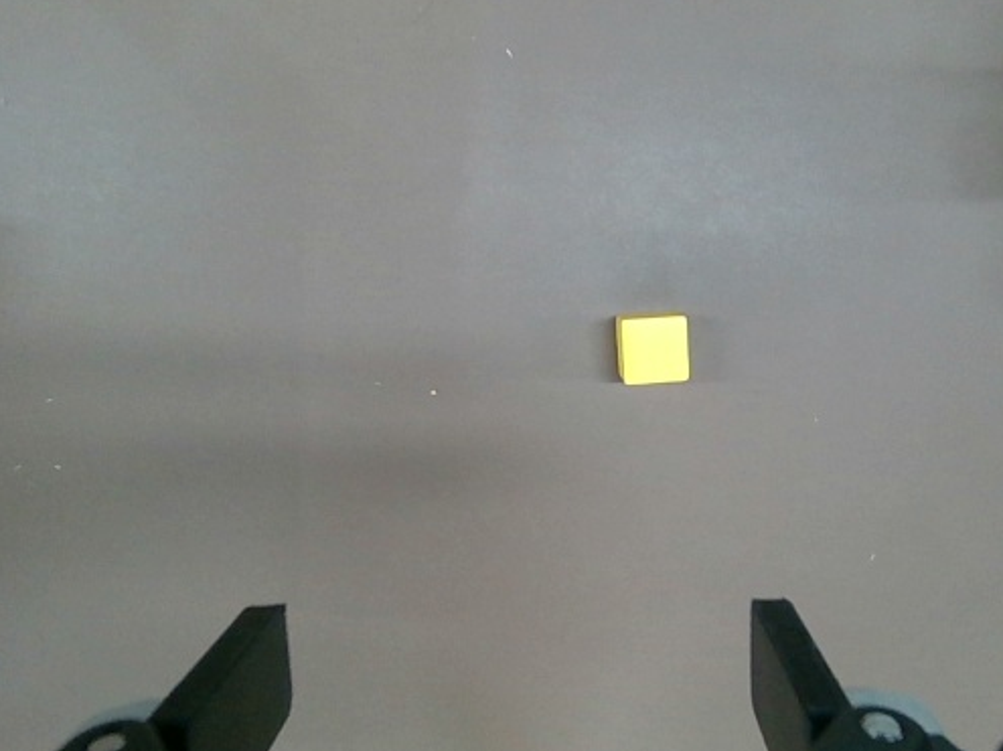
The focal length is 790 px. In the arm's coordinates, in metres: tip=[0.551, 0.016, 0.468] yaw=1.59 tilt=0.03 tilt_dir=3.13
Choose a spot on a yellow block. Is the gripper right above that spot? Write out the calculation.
Yellow block: at (651, 339)
Where the gripper would land: (553, 356)
Error right in the picture ≈ 0.074 m
Error up in the picture ≈ 0.018 m
Picture right, in the arm's axes = (cos(yaw), sin(yaw)) = (cos(1.59), sin(1.59)) = (-0.019, 1.000)
Picture up, in the arm's axes = (-sin(yaw), cos(yaw)) = (-1.000, -0.019)
Move = error right × picture right + error up × picture up = 0.074 × (-0.019, 1.000) + 0.018 × (-1.000, -0.019) = (-0.019, 0.074) m
Goal = tip + move = (0.551, 0.016) + (-0.019, 0.074) = (0.532, 0.090) m
Distance to move = √((-0.019)² + 0.074²) = 0.076 m
Lined up (within 0.02 m)? 0.076 ≥ 0.02, so no
